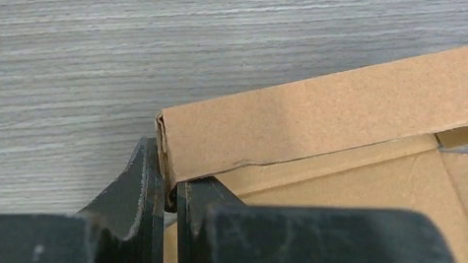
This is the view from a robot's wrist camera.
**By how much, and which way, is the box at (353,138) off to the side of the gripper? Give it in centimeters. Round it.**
right 5

